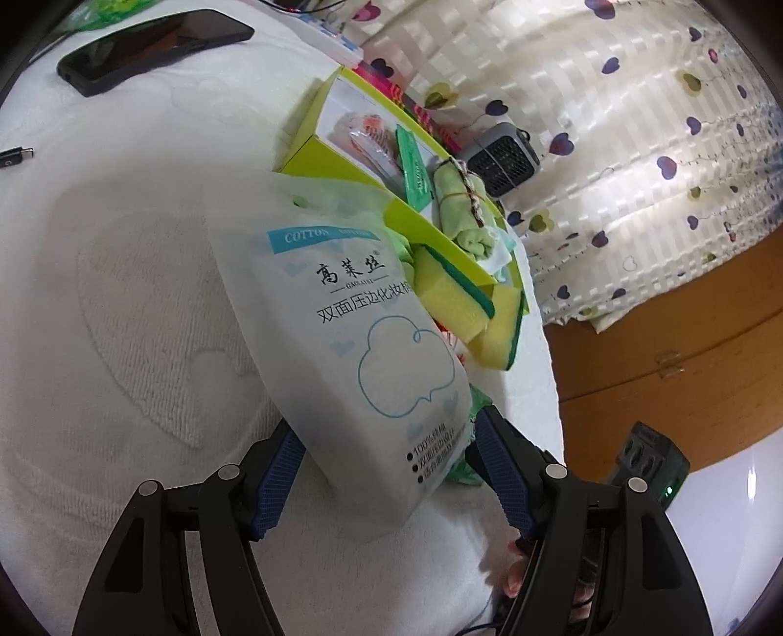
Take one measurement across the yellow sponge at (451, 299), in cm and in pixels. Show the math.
True size ≈ 5.8 cm
Edges: (414, 266), (485, 328)
Size in the image = sqrt((485 - 414)^2 + (328 - 266)^2) = 94 px
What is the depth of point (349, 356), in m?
0.101
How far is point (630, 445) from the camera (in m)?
0.176
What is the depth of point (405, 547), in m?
0.134
